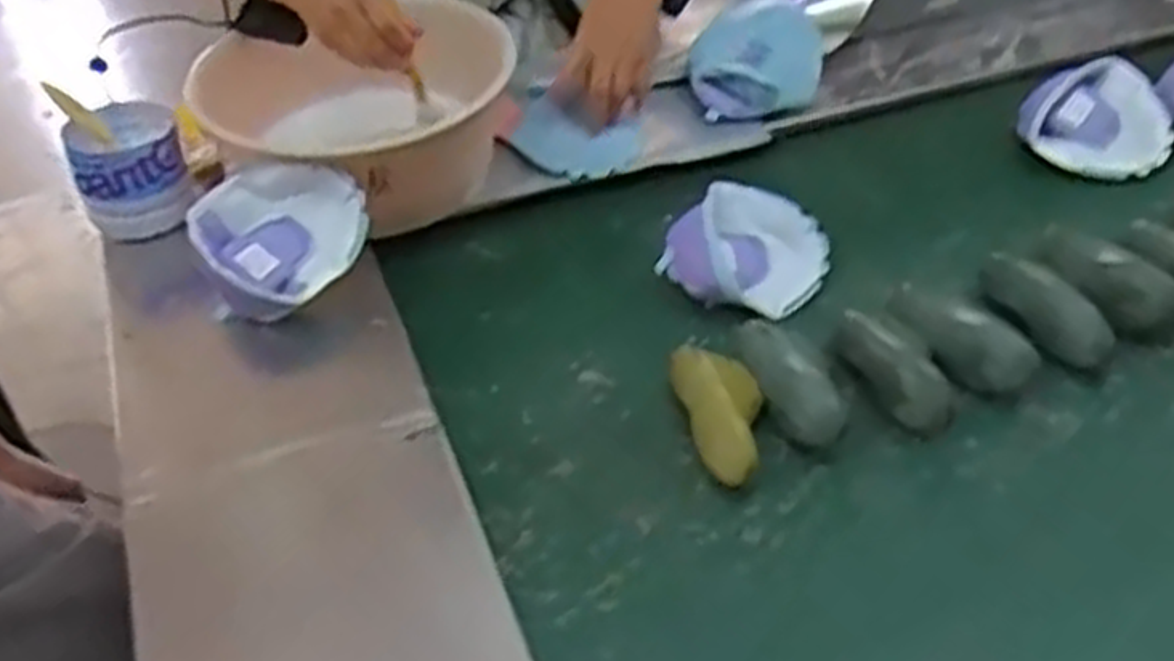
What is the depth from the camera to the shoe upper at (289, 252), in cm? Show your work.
Opposite edges: (210, 277), (359, 187)
Actual size across the line of sight: about 15.3 cm
Size in pixels = sqrt((359 - 210)^2 + (277 - 187)^2) = 174 px
Focal length: about 1220 px
Distance from the camera = focal length * actual size / size in pixels = 1220 * 15.3 / 174 = 107.3 cm
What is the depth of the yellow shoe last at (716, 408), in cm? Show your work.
Opposite edges: (687, 344), (742, 485)
Actual size across the line of sight: about 11.8 cm
Size in pixels = sqrt((742 - 687)^2 + (485 - 344)^2) = 151 px
Distance from the camera = focal length * actual size / size in pixels = 1220 * 11.8 / 151 = 95.3 cm
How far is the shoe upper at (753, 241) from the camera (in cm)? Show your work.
Opposite edges: (669, 228), (822, 284)
Actual size across the line of sight: about 14.6 cm
Size in pixels = sqrt((822 - 669)^2 + (284 - 228)^2) = 163 px
Distance from the camera = focal length * actual size / size in pixels = 1220 * 14.6 / 163 = 109.3 cm
